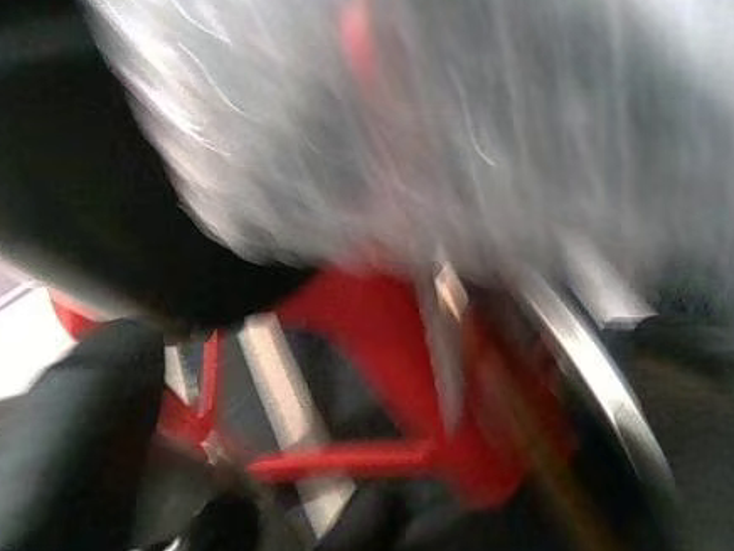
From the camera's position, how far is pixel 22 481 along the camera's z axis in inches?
2.56

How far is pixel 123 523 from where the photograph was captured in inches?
2.91

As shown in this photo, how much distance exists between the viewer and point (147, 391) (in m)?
0.08

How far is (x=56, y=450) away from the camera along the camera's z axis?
6.7cm

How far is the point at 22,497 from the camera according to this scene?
0.07 meters

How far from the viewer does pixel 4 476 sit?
0.07 meters

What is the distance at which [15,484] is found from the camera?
0.07 metres

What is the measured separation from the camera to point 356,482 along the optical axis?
2.683ft
